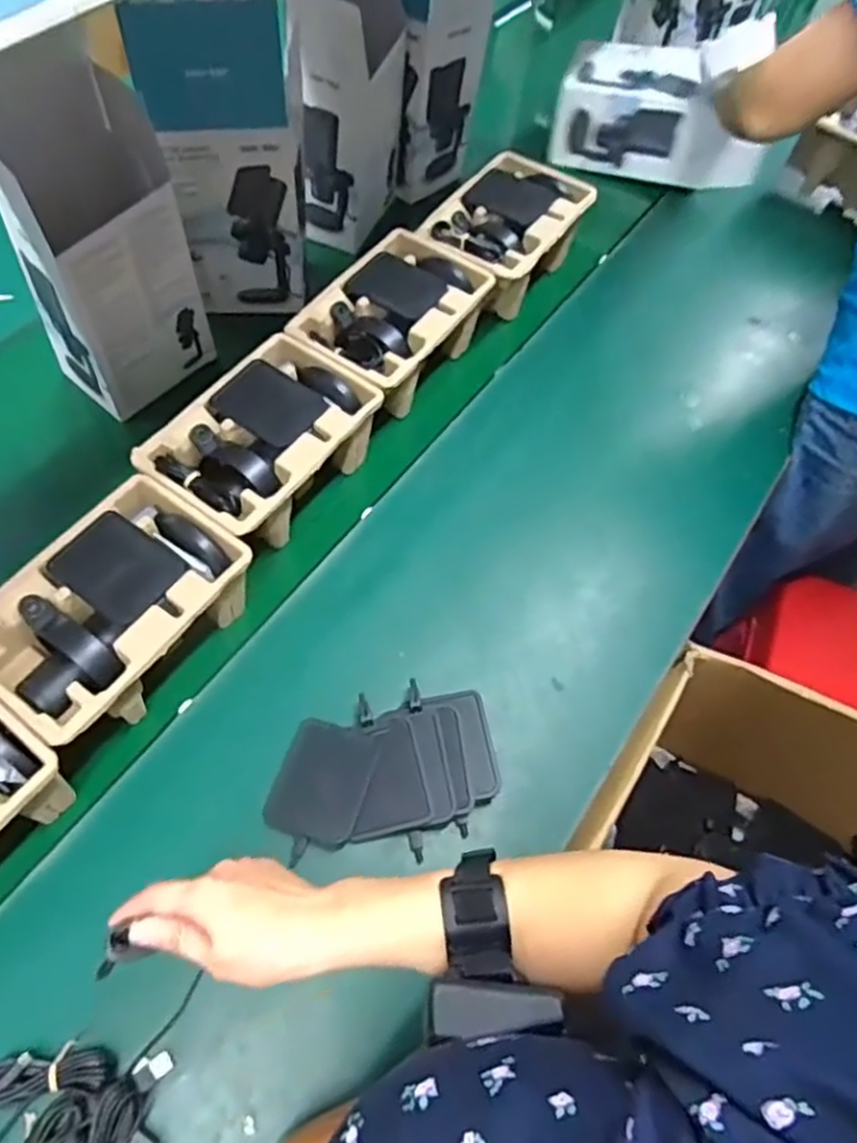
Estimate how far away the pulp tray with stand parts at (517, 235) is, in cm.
97.2
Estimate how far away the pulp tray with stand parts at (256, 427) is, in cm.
75.9
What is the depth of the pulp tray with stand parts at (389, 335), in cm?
87.0
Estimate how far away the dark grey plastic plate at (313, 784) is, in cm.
63.5
